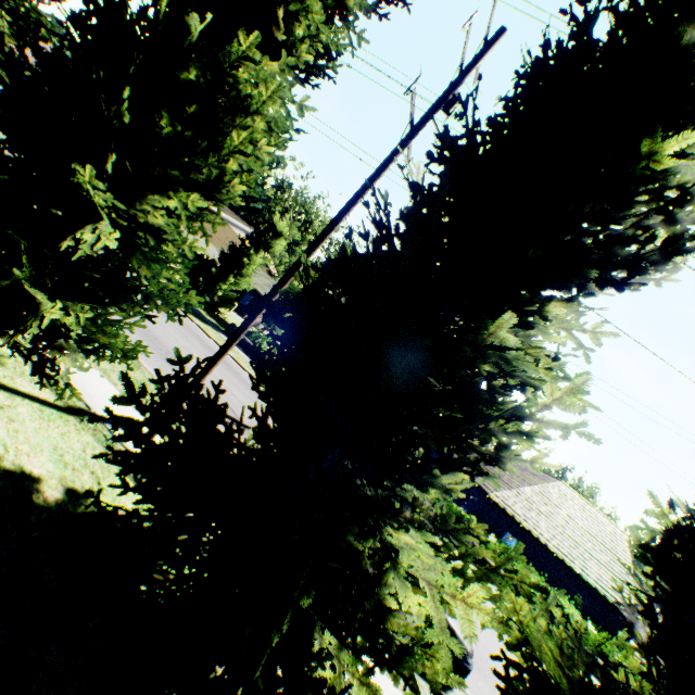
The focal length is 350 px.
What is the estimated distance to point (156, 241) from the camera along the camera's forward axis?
5.28 m

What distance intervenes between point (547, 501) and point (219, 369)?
2392 cm

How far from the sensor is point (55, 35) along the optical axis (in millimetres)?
4543

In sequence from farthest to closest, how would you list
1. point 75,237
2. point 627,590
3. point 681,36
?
point 627,590 > point 75,237 > point 681,36

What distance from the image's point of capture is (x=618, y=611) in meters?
20.6

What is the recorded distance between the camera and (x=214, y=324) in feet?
76.9

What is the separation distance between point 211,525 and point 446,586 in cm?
218

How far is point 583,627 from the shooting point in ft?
65.1

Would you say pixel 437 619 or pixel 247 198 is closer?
pixel 437 619

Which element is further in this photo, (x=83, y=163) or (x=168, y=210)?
(x=168, y=210)

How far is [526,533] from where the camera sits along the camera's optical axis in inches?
872

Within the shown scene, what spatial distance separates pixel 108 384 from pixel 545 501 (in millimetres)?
27348

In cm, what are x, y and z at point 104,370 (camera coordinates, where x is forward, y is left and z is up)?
(845, 590, -57)

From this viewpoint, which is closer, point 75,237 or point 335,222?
point 75,237

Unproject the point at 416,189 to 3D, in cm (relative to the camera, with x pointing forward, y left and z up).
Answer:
(378, -75, 172)

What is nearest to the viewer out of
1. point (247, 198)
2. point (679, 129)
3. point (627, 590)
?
point (679, 129)

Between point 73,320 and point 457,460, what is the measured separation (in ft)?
17.4

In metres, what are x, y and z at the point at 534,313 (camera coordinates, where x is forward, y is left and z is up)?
(3.44, -1.86, 0.34)

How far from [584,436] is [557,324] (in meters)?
1.45

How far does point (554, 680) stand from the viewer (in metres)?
4.05

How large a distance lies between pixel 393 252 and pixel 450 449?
2.53m

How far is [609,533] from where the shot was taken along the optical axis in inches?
985

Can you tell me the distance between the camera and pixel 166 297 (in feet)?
19.6
